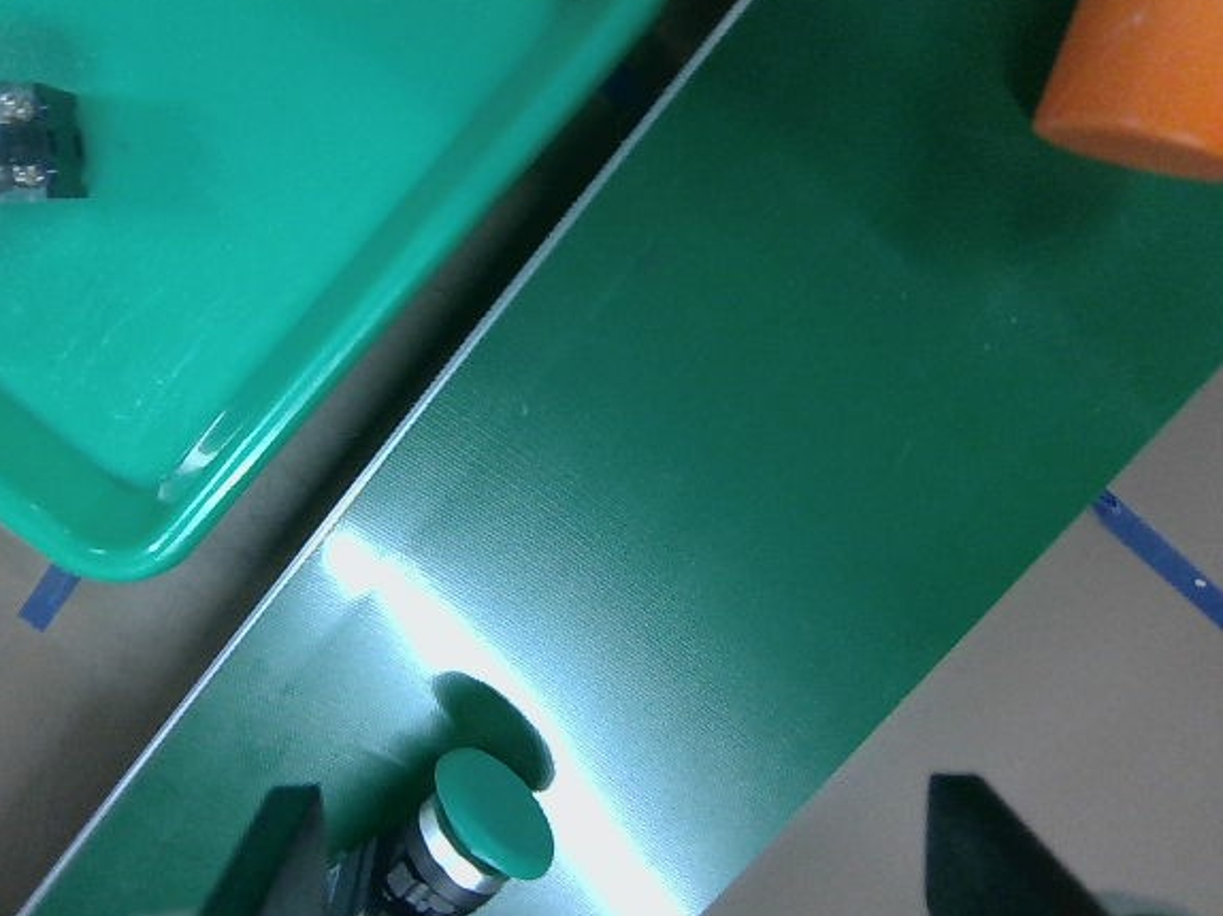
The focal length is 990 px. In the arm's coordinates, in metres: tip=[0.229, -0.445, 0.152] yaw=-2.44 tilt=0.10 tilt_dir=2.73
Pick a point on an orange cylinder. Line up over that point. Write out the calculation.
Orange cylinder: pixel (1134, 84)
Where the gripper would land: (575, 593)
Gap right in the picture ≈ 0.107 m
Gap up in the picture ≈ 0.118 m
Picture right, in the arm's axes = (cos(yaw), sin(yaw)) = (cos(-2.44), sin(-2.44)) = (-0.764, -0.645)
Picture up, in the arm's axes = (-sin(yaw), cos(yaw)) = (0.645, -0.764)
Move = gap right × picture right + gap up × picture up = 0.107 × (-0.764, -0.645) + 0.118 × (0.645, -0.764) = (-0.006, -0.159) m
Goal = tip + move = (0.229, -0.445) + (-0.006, -0.159) = (0.223, -0.604) m
Distance to move = √((-0.006)² + (-0.159)²) = 0.159 m
Lined up before moving (within 0.02 m)? 0.159 ≥ 0.02, so no
